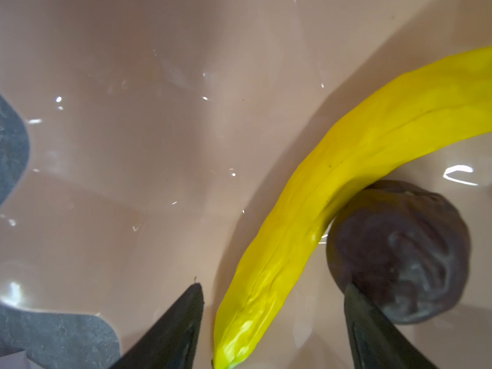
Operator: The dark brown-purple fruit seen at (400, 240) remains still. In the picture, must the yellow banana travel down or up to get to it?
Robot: down
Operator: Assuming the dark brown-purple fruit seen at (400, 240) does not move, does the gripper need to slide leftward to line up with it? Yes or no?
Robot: no
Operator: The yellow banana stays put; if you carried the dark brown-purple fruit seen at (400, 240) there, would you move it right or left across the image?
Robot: right
